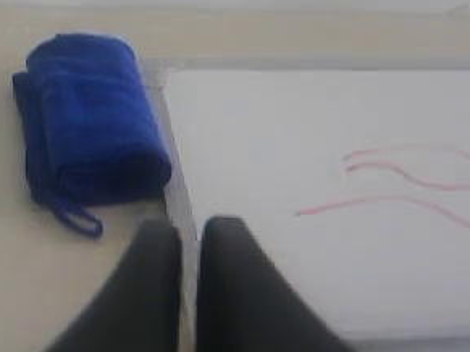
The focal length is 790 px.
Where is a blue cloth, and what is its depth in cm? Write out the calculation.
Position in the image: (91, 134)
Edge pixels: (24, 153), (153, 112)
Span in pixels = √((153 - 24)² + (153 - 112)²) = 135 px
Physical span ≈ 8.2 cm
Distance from the camera = focal length × physical span / span in pixels = 790 × 8.2 / 135 = 48.0 cm
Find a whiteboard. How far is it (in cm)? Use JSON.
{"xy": [441, 202], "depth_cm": 47.4}
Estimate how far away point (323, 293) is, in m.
0.400
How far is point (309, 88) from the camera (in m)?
0.583
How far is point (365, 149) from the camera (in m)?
0.517
